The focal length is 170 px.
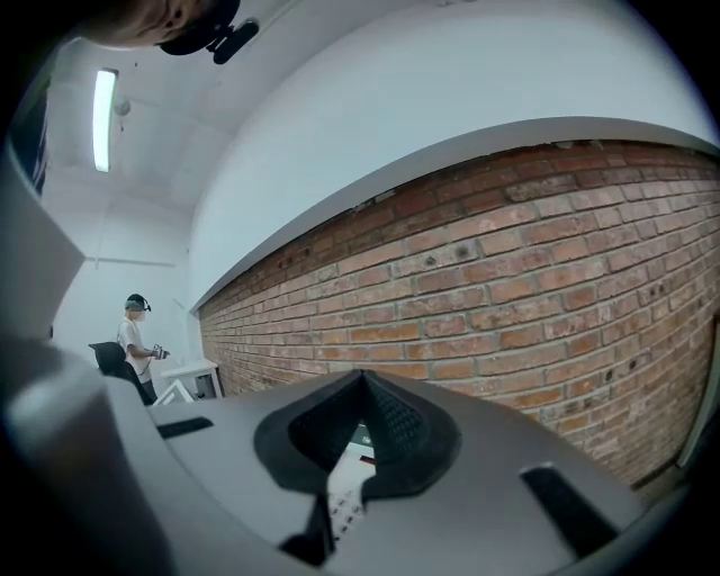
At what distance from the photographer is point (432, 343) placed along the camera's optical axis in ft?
1.396

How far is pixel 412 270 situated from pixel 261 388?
3.607ft

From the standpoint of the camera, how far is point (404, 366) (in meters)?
0.461

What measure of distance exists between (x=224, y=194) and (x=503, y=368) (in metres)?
1.845

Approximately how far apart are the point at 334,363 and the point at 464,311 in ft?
1.521

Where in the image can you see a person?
(135, 336)

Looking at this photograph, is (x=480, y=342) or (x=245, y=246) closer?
(x=480, y=342)

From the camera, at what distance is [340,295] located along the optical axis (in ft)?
1.915

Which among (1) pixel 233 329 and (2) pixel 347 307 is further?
(1) pixel 233 329

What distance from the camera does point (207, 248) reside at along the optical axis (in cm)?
115.2

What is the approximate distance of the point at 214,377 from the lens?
1.326m

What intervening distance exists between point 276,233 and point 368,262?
36.1cm

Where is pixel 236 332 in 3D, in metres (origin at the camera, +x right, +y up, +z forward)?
(-0.909, -0.326, 1.049)

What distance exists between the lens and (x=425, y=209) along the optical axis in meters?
0.445

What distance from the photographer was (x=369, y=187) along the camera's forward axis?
1.411ft

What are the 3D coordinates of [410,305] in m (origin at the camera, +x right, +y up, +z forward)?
(0.133, -0.050, 0.462)

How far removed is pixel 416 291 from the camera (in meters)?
0.454

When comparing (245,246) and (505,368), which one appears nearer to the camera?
(505,368)
